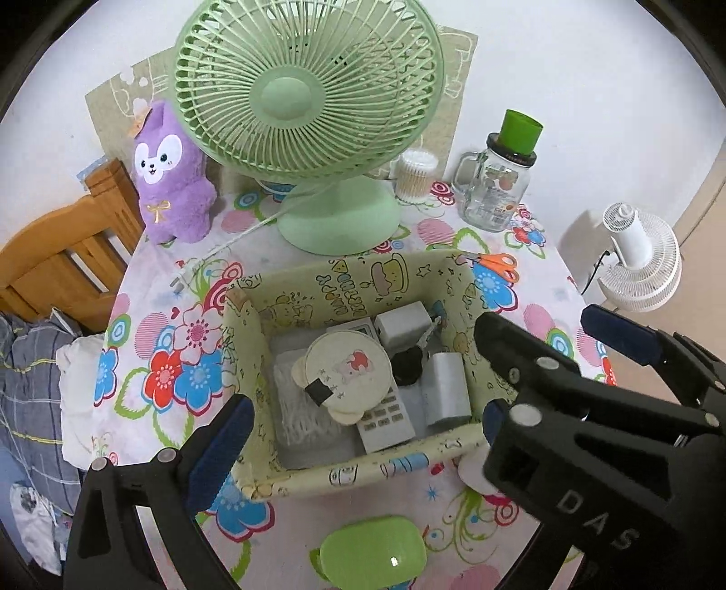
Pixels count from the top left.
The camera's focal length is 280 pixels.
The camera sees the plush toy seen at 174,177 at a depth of 26.6 centimeters.
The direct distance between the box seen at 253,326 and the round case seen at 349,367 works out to 8.7 centimeters.
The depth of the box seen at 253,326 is 22.2 centimeters.
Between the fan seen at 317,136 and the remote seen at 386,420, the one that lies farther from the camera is the remote.
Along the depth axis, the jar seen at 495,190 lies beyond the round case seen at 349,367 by 9.8 centimeters.
